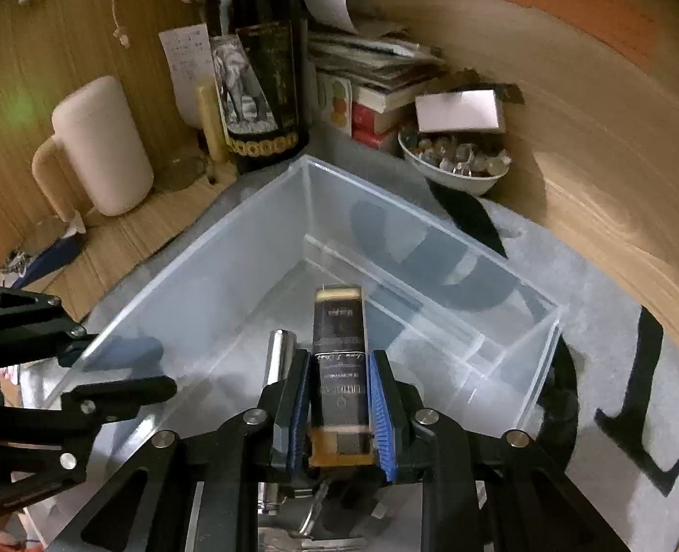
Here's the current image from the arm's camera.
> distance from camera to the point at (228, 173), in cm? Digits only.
30.7
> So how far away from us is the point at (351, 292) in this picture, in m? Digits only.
0.134
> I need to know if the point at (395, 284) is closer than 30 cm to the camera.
yep
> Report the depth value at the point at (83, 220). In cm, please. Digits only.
27.1
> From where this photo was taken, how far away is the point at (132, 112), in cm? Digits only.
25.6
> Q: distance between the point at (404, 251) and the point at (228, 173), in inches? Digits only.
9.4
